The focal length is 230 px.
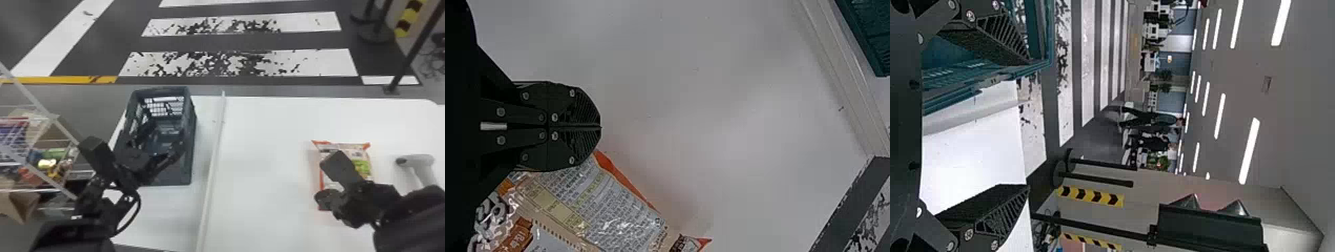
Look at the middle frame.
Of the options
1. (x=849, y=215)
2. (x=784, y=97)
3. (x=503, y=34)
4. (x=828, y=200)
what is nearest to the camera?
(x=503, y=34)

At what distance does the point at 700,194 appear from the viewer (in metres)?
0.295

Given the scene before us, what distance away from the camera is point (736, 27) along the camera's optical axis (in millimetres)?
294

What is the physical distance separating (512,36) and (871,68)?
551 mm

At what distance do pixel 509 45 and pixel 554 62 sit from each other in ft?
0.125

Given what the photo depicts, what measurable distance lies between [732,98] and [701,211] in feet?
0.508

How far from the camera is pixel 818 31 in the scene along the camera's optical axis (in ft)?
1.095

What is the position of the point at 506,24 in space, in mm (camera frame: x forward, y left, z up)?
(200, 146, 89)

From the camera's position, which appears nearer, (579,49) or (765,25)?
(579,49)

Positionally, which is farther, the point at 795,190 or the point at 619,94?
the point at 795,190

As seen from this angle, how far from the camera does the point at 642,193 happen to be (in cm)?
26.6

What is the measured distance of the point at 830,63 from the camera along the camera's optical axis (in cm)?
35.2

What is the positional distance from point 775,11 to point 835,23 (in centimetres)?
8.6

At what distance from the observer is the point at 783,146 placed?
346mm

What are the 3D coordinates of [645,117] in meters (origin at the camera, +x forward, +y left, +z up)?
(0.257, 0.028, 0.009)

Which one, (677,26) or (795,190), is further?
(795,190)

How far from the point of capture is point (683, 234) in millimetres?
290

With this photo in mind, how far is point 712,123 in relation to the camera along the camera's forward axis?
0.293 metres

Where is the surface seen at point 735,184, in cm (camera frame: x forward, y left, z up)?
(31.6, -8.9, -8.2)

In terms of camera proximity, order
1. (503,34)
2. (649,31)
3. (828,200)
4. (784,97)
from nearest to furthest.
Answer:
1. (503,34)
2. (649,31)
3. (784,97)
4. (828,200)

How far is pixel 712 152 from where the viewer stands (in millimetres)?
297

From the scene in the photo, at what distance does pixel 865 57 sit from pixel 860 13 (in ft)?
0.283

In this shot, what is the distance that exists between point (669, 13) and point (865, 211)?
2400mm
